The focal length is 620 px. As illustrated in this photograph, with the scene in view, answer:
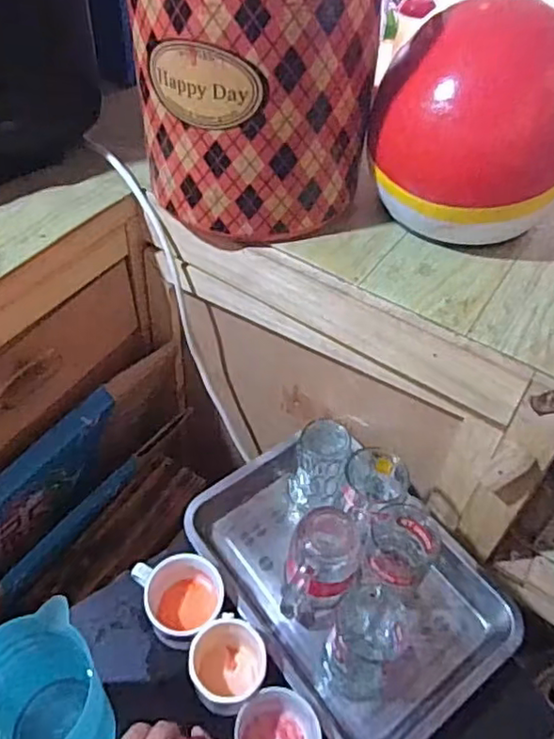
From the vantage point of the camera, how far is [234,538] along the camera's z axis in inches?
31.31

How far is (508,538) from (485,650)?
185 mm

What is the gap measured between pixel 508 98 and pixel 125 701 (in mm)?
738

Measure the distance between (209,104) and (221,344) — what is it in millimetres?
396

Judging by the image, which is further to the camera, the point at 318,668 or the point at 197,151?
the point at 318,668

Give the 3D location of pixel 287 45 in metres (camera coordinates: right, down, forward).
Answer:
(0.009, -0.301, 0.551)

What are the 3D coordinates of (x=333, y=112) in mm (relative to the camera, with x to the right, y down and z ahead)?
(58, -267, 624)

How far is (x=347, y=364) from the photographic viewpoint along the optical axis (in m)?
0.782

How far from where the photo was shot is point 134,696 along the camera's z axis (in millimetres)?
698

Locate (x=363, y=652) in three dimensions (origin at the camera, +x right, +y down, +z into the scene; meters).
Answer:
(0.093, 0.308, 0.714)

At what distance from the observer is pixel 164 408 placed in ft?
3.324

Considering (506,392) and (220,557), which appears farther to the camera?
(220,557)

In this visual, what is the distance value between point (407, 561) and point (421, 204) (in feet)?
1.367

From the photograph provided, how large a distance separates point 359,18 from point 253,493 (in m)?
0.576

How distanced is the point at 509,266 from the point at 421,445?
0.247 metres

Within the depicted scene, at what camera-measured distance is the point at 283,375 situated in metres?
0.884

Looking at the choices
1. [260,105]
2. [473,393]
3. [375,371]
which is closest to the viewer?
[260,105]

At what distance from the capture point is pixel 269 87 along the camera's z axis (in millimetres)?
577

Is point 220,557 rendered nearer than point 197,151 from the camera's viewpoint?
No

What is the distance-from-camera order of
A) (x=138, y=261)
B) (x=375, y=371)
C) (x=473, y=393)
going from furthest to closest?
(x=138, y=261), (x=375, y=371), (x=473, y=393)

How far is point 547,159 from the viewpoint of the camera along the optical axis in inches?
24.79

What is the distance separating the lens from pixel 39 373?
30.33 inches

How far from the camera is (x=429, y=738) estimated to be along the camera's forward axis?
0.659m
